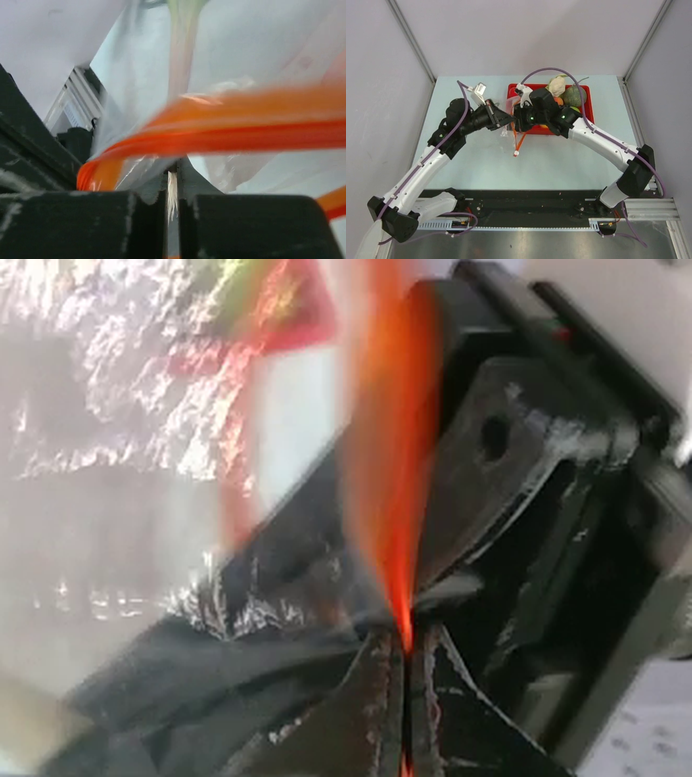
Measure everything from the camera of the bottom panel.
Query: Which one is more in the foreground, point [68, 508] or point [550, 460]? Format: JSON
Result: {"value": "point [550, 460]"}
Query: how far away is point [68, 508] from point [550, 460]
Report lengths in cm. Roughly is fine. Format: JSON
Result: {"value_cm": 27}
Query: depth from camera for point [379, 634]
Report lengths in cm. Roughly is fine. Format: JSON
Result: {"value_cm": 13}
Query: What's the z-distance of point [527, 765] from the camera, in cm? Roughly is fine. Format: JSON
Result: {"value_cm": 8}
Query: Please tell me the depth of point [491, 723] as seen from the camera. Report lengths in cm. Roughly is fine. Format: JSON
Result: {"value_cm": 9}
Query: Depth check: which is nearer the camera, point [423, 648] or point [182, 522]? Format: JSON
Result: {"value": "point [423, 648]"}
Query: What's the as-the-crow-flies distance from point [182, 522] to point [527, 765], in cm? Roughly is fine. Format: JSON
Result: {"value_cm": 31}
